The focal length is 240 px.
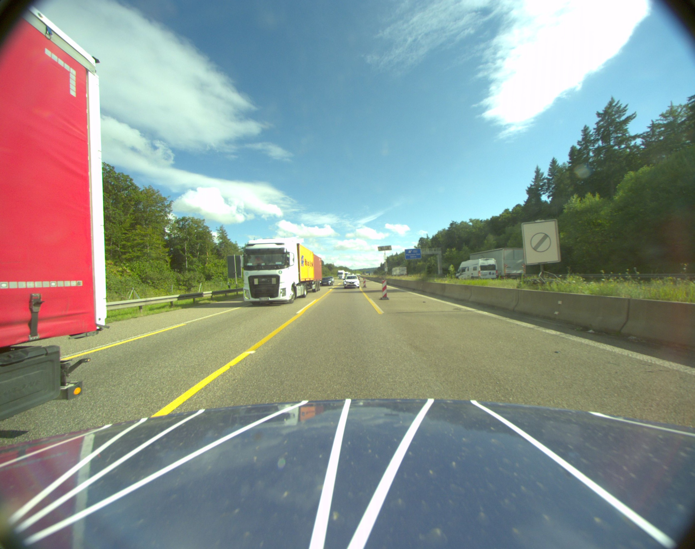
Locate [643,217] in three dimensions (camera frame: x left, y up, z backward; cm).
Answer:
(-2614, 525, -2163)

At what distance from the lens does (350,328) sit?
7697mm

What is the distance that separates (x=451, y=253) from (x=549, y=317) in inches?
2547

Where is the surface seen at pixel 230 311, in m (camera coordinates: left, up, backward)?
(6.05, -1.76, -12.53)

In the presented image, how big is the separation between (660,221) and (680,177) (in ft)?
11.4

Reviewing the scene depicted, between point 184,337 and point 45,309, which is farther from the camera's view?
point 184,337

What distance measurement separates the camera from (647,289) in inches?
256

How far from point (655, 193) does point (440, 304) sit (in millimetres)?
25301

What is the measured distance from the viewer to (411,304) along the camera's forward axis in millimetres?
12816

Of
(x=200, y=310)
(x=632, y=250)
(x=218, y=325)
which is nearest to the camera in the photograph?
(x=218, y=325)

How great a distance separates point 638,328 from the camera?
5.26m

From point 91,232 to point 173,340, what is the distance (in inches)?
208

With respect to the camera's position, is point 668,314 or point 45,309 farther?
point 668,314

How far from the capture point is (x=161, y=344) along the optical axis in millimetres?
6546

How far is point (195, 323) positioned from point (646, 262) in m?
37.5

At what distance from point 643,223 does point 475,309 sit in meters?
24.7

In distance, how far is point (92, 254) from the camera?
2.59 metres

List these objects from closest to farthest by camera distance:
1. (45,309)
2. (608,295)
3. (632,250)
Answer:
(45,309), (608,295), (632,250)

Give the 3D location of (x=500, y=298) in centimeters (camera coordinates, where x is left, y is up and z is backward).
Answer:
(-629, -90, -1014)

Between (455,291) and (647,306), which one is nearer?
(647,306)

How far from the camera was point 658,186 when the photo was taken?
832 inches

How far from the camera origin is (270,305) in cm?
1461

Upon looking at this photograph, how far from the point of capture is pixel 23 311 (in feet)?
6.89
